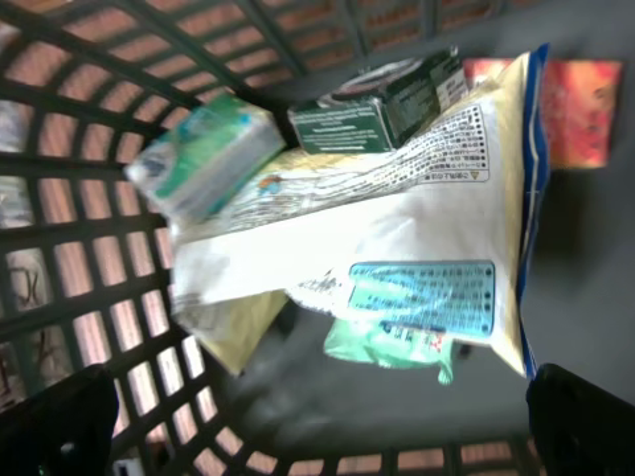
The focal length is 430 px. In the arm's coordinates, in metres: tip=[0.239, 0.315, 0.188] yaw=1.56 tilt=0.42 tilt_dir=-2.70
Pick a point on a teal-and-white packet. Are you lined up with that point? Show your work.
Teal-and-white packet: at (203, 159)
Going straight down, the gripper lands at: (370, 272)
Gap right in the image ≈ -0.082 m
Gap up in the image ≈ 0.063 m
Image right, in the arm's axes = (cos(yaw), sin(yaw)) = (cos(1.56), sin(1.56)) = (0.011, 1.000)
Image up, in the arm's axes = (-sin(yaw), cos(yaw)) = (-1.000, 0.011)
Move = gap right × image right + gap up × image up = -0.082 × (0.011, 1.000) + 0.063 × (-1.000, 0.011) = (-0.064, -0.081) m
Goal = tip + move = (0.239, 0.315) + (-0.064, -0.081) = (0.175, 0.234) m
Distance to move = √((-0.064)² + (-0.081)²) = 0.103 m
Lined up (within 0.02 m)? 0.103 ≥ 0.02, so no
